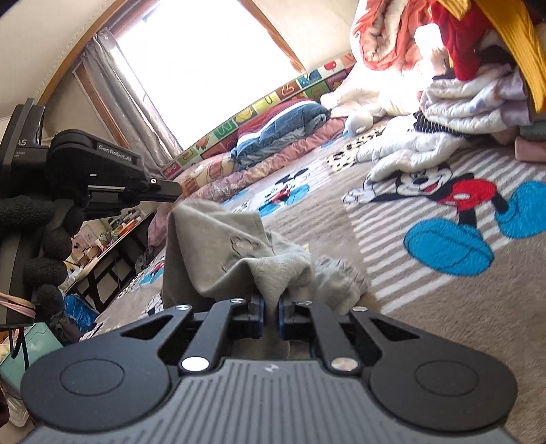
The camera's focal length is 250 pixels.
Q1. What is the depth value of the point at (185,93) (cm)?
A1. 163.6cm

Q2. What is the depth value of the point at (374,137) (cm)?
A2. 76.2cm

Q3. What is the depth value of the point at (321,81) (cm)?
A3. 150.2cm

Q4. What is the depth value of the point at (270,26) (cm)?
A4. 137.8cm

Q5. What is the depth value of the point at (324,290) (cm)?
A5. 22.9cm

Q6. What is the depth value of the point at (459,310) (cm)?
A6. 16.6cm

